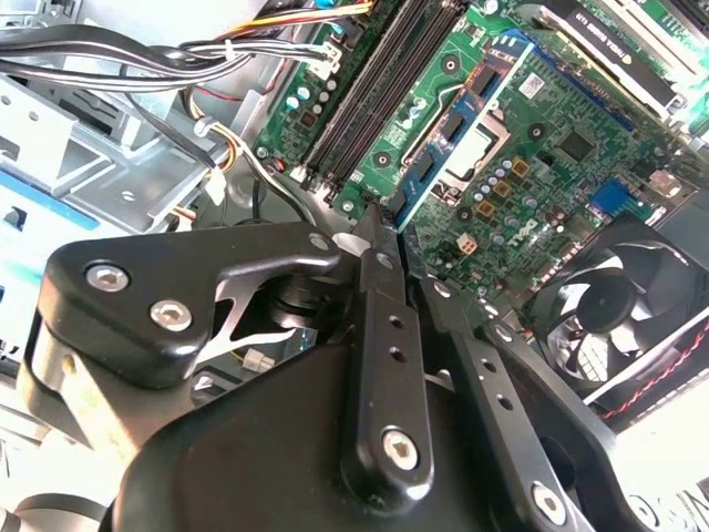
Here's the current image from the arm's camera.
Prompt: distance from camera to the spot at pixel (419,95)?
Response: approx. 287 mm

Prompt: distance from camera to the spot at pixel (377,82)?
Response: approx. 278 mm

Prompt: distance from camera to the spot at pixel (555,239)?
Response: approx. 336 mm

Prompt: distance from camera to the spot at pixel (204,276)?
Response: approx. 86 mm

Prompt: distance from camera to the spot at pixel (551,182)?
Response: approx. 313 mm

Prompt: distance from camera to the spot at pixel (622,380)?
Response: approx. 216 mm

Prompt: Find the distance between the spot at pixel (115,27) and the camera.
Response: approx. 286 mm

